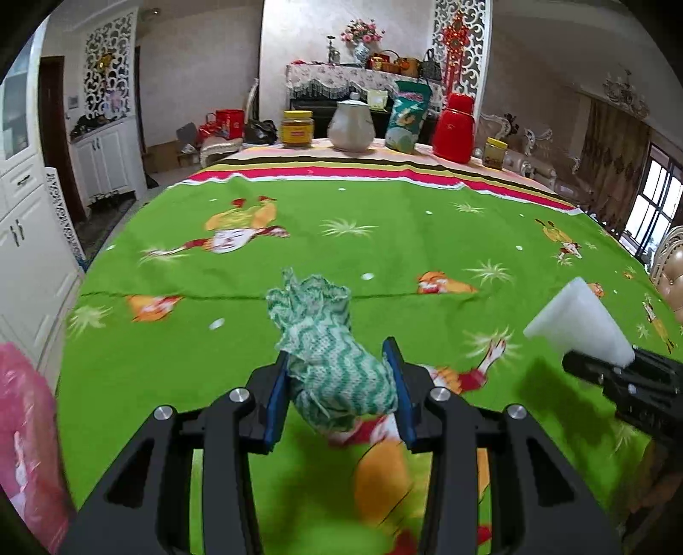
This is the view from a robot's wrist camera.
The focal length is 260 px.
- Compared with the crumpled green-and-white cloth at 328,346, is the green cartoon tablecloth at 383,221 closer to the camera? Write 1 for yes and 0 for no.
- 0
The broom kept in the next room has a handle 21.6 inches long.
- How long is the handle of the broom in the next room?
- The broom's handle is 21.6 inches long.
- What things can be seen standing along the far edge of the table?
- Two jars, a white pitcher, a green pouch, a red thermos
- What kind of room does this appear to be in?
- A home living or dining area
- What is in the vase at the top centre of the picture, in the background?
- Flowers
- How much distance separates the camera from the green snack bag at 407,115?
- Roughly 65.5 cm.
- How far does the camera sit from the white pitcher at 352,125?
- Roughly 59.1 cm.
